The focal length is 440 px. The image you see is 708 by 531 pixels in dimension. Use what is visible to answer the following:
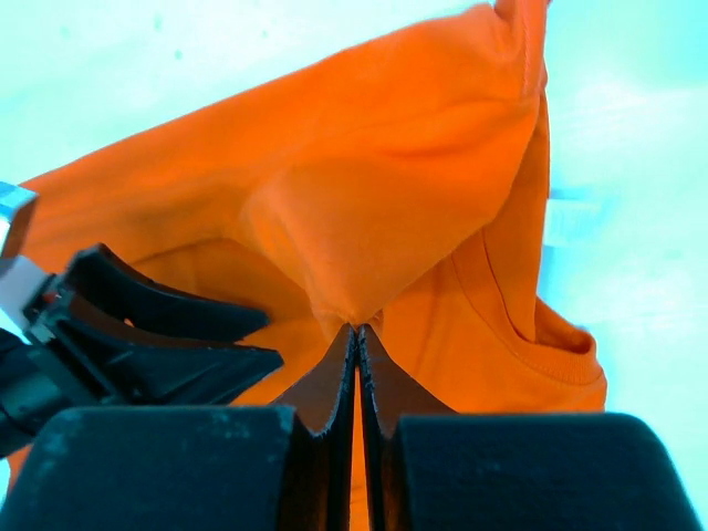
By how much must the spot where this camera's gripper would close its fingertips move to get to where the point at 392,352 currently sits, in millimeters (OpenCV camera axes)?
(22, 37, 152)

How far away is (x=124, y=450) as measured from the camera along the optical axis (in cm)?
3.2

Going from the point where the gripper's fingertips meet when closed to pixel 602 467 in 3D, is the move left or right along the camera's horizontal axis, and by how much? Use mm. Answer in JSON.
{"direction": "right", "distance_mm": 19}

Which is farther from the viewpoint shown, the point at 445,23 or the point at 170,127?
the point at 170,127

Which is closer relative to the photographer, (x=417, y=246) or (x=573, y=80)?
(x=417, y=246)

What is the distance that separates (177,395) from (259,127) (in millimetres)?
176

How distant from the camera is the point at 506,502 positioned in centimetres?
3.0

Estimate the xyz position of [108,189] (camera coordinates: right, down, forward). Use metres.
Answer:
(-0.202, -0.066, 0.343)

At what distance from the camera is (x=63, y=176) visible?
357mm

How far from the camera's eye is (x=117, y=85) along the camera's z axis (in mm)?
329

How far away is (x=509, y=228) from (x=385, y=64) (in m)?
0.12

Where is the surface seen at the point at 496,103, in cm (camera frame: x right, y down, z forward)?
(6.8, -8.6, 22.1)

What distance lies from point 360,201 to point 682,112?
172 mm

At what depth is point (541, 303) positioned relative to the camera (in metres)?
0.26

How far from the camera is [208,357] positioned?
9.43 inches

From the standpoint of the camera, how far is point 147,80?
12.56 inches

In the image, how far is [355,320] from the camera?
0.16 m

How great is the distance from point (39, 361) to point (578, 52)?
1.039 ft

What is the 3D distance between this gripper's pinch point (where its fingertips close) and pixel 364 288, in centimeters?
2.7

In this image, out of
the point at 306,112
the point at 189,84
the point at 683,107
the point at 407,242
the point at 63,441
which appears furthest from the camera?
the point at 189,84

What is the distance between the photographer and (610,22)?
0.22 m

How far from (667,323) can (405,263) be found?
0.17 metres

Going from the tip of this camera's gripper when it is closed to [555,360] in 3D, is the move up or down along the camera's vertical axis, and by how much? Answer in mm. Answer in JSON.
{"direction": "down", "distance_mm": 33}

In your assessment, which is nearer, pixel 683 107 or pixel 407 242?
pixel 407 242

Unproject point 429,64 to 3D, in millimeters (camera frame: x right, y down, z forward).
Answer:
(36, -112, 233)

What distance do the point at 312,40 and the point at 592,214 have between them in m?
0.20

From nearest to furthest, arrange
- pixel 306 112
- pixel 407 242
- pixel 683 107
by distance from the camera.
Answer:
1. pixel 407 242
2. pixel 683 107
3. pixel 306 112
